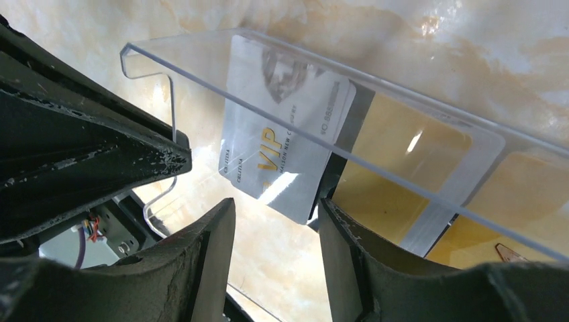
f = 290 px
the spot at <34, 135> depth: 0.10 meters.
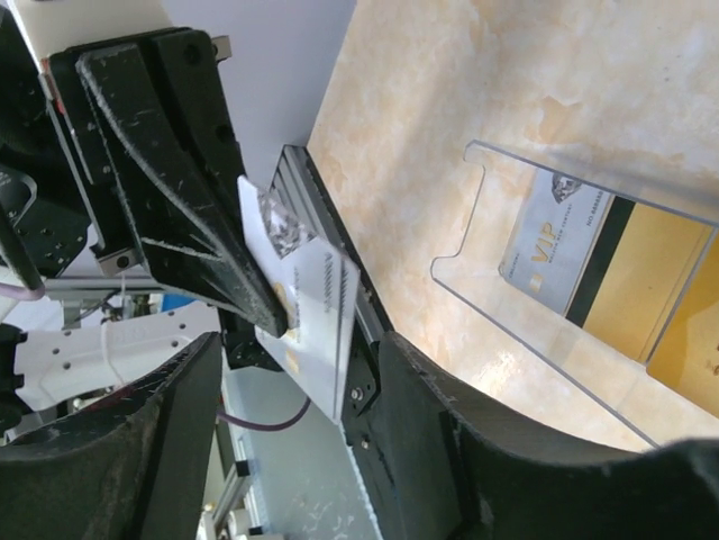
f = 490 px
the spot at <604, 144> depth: 0.30 meters.
